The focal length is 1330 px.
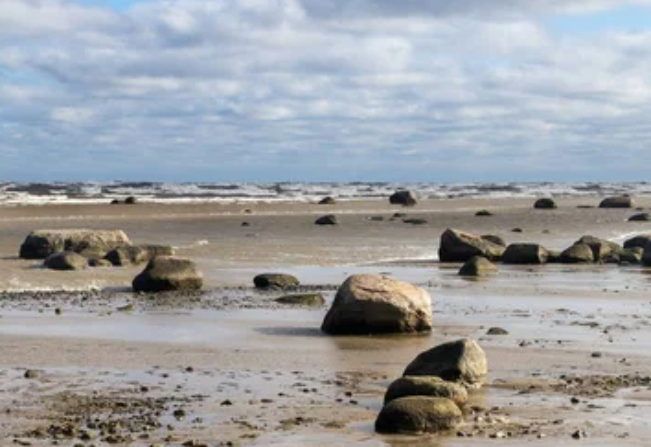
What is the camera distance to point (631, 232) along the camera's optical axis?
4238 cm

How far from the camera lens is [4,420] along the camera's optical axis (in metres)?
9.99

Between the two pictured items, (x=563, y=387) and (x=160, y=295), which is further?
(x=160, y=295)

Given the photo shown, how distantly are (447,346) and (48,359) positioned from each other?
14.1 ft

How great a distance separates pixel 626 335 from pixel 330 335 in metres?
3.41

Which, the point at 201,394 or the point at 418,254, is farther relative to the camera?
the point at 418,254

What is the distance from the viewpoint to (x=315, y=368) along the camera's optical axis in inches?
505

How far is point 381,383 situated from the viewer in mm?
11967

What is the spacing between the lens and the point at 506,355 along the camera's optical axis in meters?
13.5

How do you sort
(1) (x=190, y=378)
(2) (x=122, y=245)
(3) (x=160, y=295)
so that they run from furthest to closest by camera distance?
(2) (x=122, y=245)
(3) (x=160, y=295)
(1) (x=190, y=378)

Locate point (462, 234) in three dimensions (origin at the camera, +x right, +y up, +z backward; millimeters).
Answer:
(2969, -238, -28841)

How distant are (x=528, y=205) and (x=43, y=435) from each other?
208ft

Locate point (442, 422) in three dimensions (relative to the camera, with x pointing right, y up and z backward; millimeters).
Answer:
(835, -1421, -9476)

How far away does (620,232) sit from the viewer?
42202 mm

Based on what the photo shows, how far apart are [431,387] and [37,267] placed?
16.7 m

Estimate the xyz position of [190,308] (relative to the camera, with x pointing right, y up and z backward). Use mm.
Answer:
(-1885, -1182, -18651)

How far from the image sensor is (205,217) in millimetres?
49746

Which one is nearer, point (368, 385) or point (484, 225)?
point (368, 385)

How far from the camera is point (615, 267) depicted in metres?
26.8

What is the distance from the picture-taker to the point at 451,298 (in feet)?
65.6

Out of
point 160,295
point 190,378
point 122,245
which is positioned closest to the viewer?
point 190,378

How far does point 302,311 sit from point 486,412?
7.95 meters

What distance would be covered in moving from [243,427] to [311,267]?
675 inches
